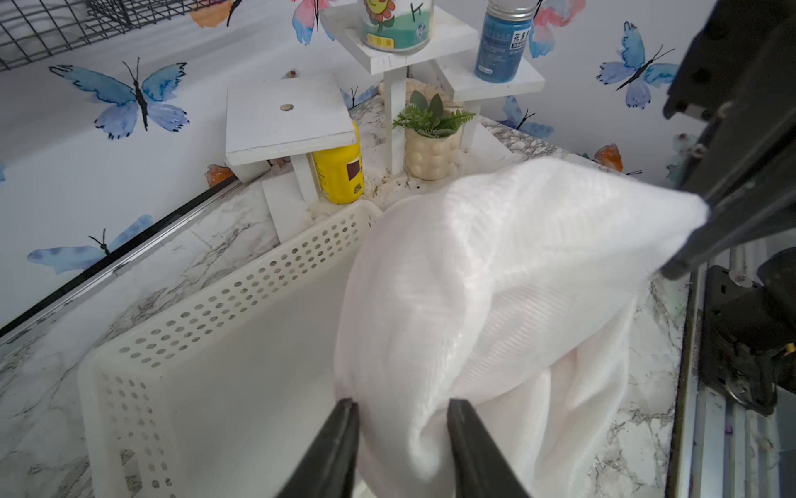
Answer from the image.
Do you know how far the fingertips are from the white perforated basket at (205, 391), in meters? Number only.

0.336

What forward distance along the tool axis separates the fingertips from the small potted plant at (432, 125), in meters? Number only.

0.415

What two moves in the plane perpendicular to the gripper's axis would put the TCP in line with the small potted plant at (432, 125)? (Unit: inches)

right by 1.9 / up by 2.3

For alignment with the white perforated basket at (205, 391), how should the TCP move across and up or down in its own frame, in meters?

left by 0.227 / down by 0.190

